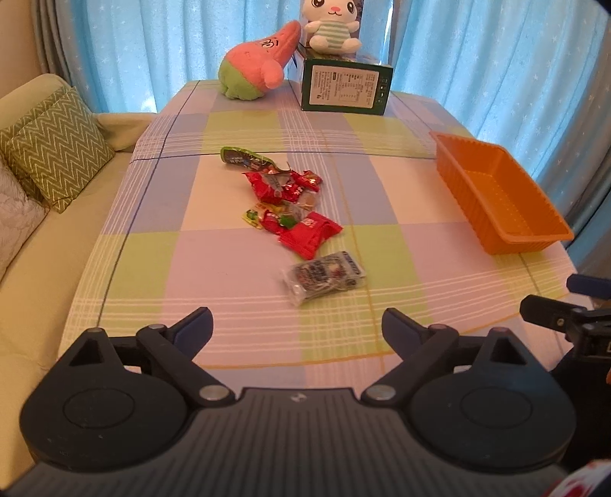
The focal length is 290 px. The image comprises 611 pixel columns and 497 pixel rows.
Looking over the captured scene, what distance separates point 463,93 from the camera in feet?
2.62

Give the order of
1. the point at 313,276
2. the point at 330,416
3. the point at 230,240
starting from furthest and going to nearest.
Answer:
the point at 230,240 > the point at 313,276 > the point at 330,416

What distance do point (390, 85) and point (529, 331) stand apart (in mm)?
571

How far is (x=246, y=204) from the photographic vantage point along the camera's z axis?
38.8 centimetres

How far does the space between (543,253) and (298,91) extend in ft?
2.09

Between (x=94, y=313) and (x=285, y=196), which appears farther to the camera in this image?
(x=285, y=196)

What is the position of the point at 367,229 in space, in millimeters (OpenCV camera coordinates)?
(93, -17, 377)

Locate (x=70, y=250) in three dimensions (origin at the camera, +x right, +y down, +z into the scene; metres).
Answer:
(-0.719, 0.029, 0.689)

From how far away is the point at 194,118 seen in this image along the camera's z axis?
1.790 ft

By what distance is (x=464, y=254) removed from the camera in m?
0.36

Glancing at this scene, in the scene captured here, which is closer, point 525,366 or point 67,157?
point 525,366

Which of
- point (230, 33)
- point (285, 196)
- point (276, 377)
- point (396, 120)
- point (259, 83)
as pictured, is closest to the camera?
point (276, 377)

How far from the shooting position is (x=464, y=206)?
410 millimetres

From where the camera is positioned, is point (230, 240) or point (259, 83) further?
point (259, 83)

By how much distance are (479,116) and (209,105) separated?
3.029ft

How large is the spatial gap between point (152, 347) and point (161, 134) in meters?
0.54

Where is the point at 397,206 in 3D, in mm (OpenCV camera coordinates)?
(150, -53, 414)

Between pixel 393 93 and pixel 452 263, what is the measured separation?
64.9 centimetres

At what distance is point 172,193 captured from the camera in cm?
39.3

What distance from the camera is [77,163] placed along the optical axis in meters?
0.82

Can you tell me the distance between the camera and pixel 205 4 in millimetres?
665

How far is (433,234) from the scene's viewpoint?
1.252 ft

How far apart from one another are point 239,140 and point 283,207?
0.21 metres
